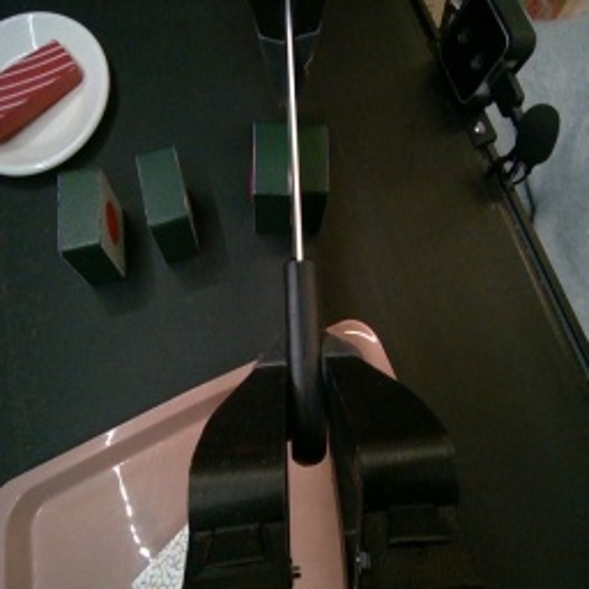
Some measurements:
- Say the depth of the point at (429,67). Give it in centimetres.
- It's about 32.0 cm away.
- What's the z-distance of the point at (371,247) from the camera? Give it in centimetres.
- The camera is 27.0 cm from the point at (371,247).
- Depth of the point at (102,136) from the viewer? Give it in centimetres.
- Close to 27.0 cm.
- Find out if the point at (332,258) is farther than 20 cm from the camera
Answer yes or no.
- yes
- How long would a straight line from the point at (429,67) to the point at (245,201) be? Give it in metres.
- Around 0.194 m, point to point.
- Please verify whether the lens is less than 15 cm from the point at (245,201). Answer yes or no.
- no
